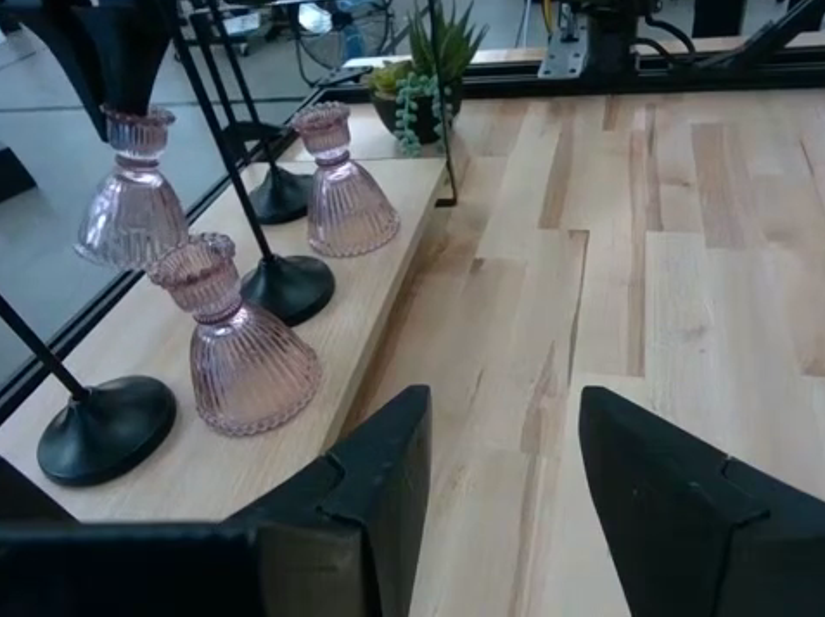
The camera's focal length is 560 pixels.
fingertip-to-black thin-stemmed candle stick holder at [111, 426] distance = 0.256 meters.
